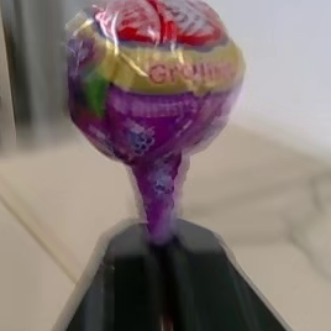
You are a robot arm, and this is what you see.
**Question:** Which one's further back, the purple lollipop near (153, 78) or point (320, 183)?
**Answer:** point (320, 183)

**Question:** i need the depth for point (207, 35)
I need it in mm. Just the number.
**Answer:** 84

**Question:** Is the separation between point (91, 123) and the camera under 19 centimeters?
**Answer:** Yes.

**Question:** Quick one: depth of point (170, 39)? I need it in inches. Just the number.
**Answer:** 3.2

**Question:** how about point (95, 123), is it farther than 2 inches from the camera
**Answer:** Yes.

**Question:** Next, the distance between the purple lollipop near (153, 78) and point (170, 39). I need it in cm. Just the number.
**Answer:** 0.8

